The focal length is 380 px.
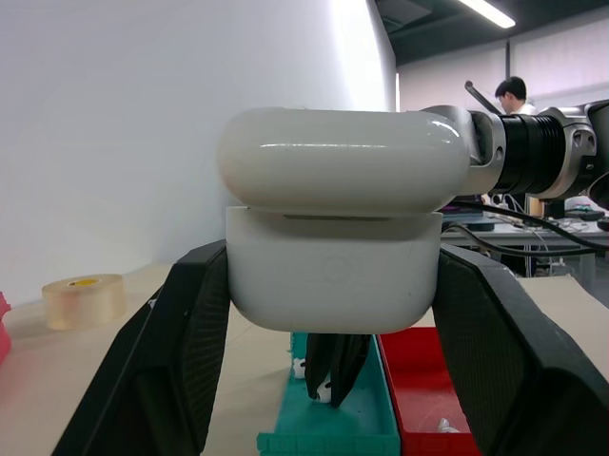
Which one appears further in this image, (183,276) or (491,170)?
(491,170)

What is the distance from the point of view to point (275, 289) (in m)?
0.086

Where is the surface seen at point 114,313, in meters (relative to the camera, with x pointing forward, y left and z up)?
(0.552, 0.277, -0.125)

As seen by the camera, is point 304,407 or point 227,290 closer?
point 227,290

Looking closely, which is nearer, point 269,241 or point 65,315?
point 269,241

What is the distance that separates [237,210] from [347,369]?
0.711 ft

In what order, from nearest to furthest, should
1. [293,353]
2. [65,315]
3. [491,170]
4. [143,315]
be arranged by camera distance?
[143,315], [491,170], [293,353], [65,315]

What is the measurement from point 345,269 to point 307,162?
27 mm

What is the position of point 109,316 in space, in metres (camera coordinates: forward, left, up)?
(0.545, 0.281, -0.128)

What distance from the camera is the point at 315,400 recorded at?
29.2cm

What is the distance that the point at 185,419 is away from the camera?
0.212 feet

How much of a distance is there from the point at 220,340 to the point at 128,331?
22 mm

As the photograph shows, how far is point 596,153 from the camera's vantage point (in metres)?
0.263

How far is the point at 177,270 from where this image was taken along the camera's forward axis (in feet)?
0.254

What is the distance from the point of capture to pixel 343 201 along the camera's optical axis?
74mm

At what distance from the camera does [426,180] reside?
7.1 centimetres

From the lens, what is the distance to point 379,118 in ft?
0.242

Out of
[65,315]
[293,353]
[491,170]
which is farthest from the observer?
[65,315]

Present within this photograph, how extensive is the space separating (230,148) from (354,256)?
0.035 m

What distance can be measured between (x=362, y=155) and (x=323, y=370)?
232 mm

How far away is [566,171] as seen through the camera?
10.38 inches

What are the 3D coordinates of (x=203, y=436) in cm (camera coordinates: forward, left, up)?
(7.1, 1.9, -4.0)
